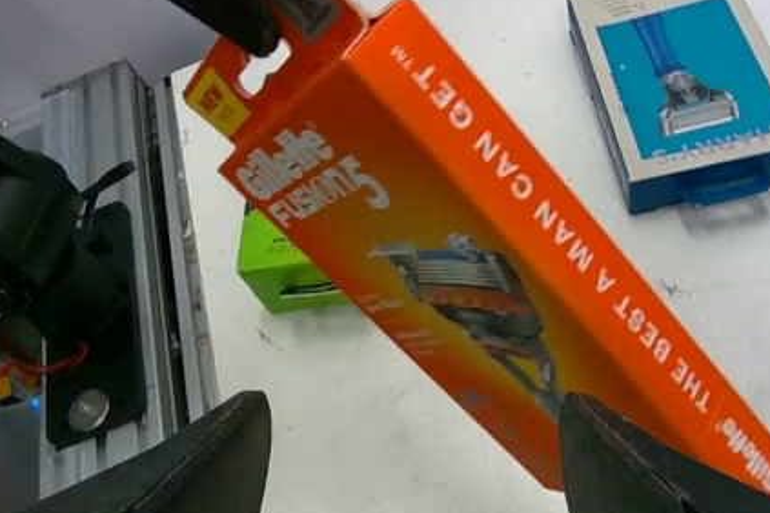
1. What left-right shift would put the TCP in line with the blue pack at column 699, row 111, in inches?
7 in to the right or so.
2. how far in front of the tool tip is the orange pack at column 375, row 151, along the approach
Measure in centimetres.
Around 6 cm to go.
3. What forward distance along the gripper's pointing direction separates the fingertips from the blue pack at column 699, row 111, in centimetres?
30 cm from the fingertips.
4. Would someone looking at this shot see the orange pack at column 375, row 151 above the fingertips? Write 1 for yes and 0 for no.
1.
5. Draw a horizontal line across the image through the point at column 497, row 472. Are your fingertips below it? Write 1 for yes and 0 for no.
0.
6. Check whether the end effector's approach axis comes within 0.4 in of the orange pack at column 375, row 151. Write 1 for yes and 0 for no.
0
